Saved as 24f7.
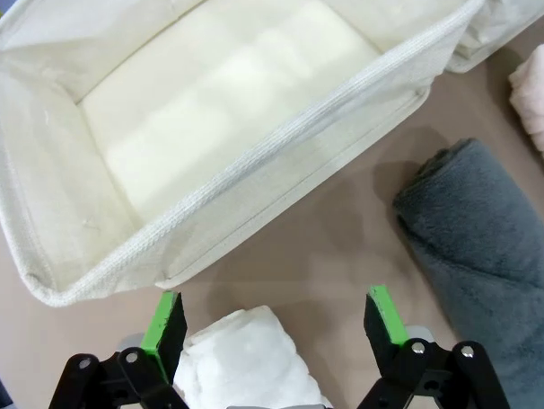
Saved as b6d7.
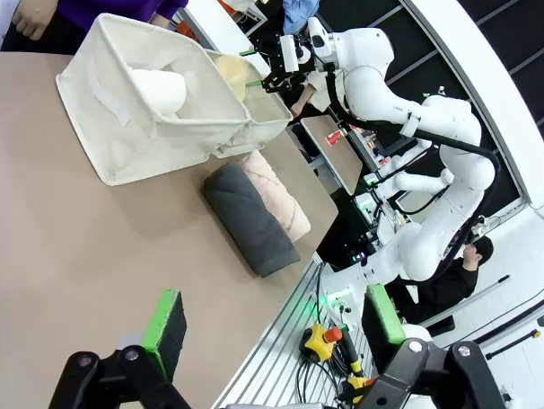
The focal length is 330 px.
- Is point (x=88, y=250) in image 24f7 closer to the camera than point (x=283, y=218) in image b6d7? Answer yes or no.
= yes
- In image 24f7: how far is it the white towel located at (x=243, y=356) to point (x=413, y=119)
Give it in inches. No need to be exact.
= 9
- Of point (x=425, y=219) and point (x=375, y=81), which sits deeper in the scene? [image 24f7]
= point (x=425, y=219)
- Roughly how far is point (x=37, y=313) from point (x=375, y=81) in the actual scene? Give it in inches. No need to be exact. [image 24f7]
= 15
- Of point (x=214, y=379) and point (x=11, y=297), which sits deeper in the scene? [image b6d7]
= point (x=214, y=379)
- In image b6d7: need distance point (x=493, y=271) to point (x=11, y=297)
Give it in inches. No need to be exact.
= 154
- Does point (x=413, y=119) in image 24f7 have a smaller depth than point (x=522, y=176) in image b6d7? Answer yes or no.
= yes
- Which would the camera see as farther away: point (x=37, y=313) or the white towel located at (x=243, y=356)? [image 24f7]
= point (x=37, y=313)
